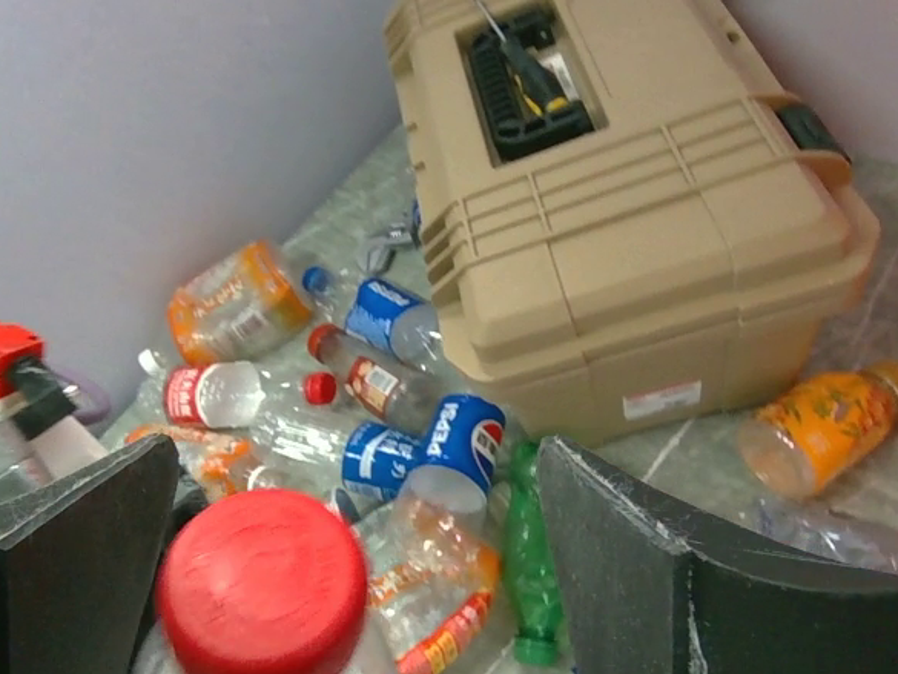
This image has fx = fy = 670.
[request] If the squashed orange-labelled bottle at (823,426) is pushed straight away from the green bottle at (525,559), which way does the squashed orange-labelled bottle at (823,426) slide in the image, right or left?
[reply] right
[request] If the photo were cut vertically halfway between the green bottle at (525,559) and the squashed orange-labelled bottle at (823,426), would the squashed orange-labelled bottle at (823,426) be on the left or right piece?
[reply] right
